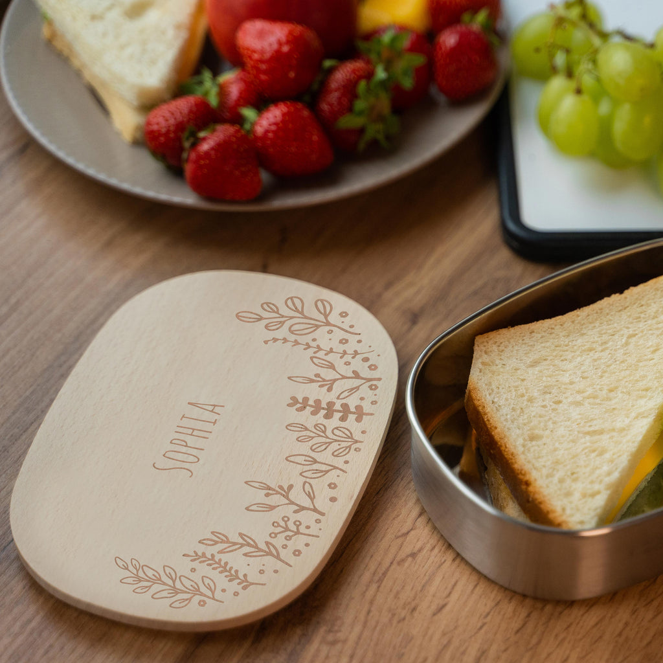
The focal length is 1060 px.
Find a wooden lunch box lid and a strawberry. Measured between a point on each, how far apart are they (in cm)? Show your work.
Wooden lunch box lid: at (207, 451), depth ~ 38.2 cm
Strawberry: at (356, 106), depth ~ 45.3 cm
Offset in the image plane ~ 15.0 cm
Depth offset = 45.3 - 38.2 = 7.1 cm
Distance = sqrt(offset in the image plane**2 + depth offset**2) = sqrt(15.0**2 + 7.1**2) = 16.6 cm
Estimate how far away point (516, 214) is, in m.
0.456
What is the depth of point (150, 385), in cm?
40.1
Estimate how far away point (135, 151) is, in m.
0.482
